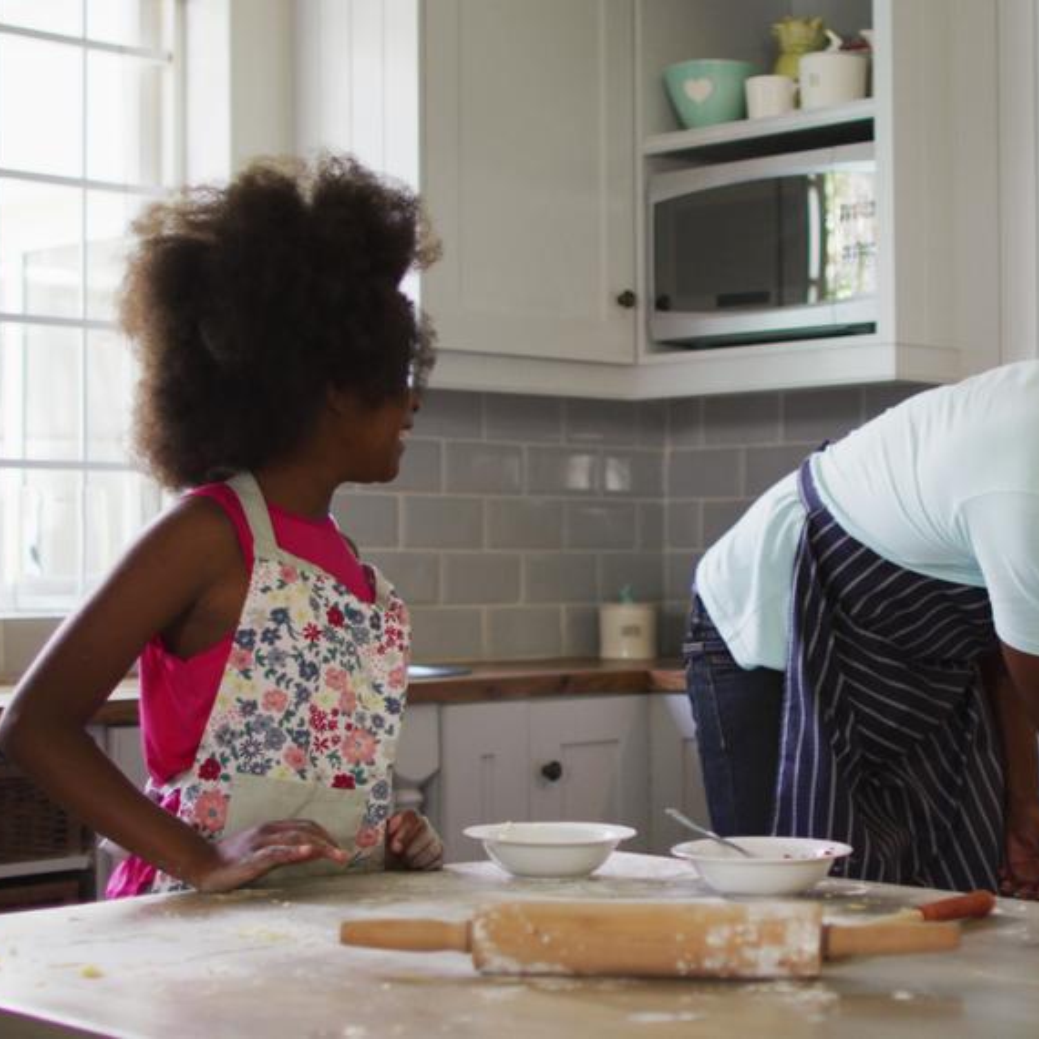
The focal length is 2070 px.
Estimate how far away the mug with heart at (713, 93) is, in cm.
389.5
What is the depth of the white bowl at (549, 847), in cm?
176.1
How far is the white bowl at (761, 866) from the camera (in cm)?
161.3
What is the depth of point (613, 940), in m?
1.331
